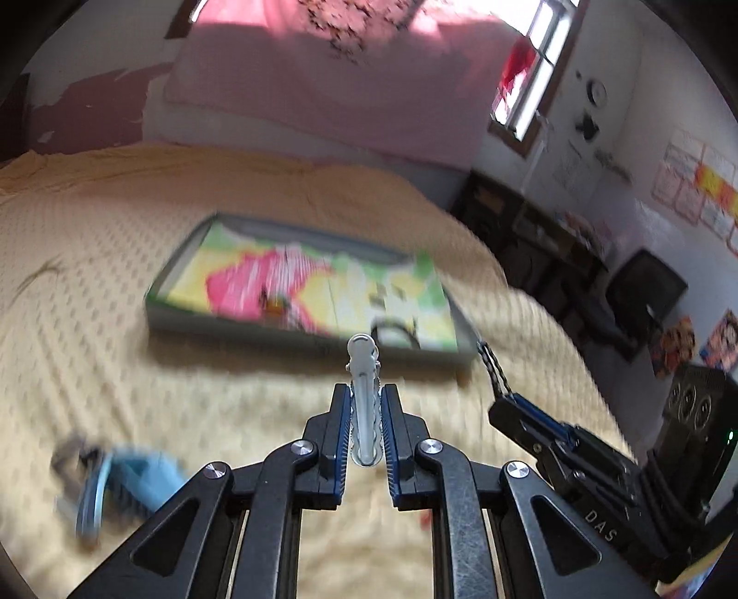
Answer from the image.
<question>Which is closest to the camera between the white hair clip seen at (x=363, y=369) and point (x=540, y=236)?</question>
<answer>the white hair clip seen at (x=363, y=369)</answer>
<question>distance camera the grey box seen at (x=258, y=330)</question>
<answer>roughly 21.7 centimetres</answer>
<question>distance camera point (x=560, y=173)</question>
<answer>roughly 125.8 centimetres</answer>
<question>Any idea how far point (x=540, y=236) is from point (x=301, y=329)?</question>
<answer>roughly 130.4 centimetres</answer>
